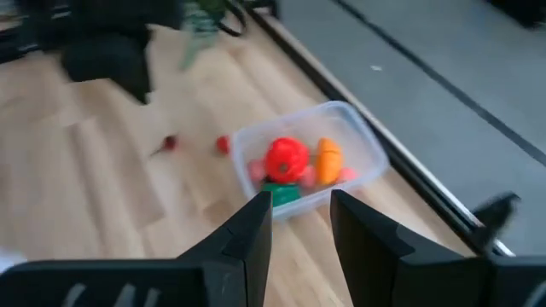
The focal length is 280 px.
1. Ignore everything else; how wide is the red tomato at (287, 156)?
Just about 2.0 in.
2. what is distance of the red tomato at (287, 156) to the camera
That's 13.9 in.
